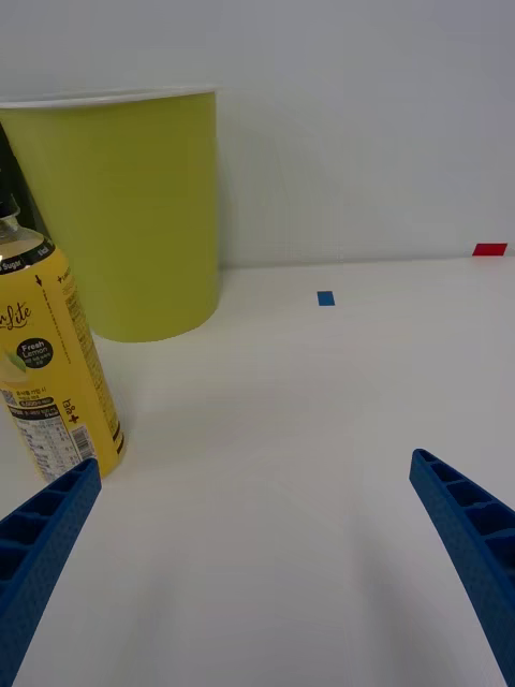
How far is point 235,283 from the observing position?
55.9 cm

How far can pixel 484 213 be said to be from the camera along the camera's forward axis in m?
0.56

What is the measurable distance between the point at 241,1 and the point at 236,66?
2.21 inches

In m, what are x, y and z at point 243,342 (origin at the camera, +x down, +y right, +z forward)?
(-0.004, -0.011, 0.440)

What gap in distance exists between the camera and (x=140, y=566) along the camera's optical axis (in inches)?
9.69

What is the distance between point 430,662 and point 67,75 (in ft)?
1.97

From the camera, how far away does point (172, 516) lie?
27.3 centimetres

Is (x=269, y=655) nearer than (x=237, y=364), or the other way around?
(x=269, y=655)

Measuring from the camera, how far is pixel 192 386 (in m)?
0.38

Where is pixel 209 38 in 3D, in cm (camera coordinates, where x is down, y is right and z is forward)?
(-33.0, -4.6, 44.6)

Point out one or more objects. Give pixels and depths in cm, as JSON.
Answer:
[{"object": "light green bin", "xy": [122, 210], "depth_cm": 36.1}, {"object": "bottle", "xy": [50, 363], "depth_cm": 23.9}]

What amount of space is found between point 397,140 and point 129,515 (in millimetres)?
498

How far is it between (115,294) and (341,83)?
34.5 centimetres

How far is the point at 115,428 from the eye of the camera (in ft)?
0.99

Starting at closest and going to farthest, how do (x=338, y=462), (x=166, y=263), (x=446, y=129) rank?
(x=338, y=462) → (x=166, y=263) → (x=446, y=129)

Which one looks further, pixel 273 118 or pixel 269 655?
pixel 273 118

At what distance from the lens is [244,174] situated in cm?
52.7

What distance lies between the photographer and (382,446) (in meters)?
0.31
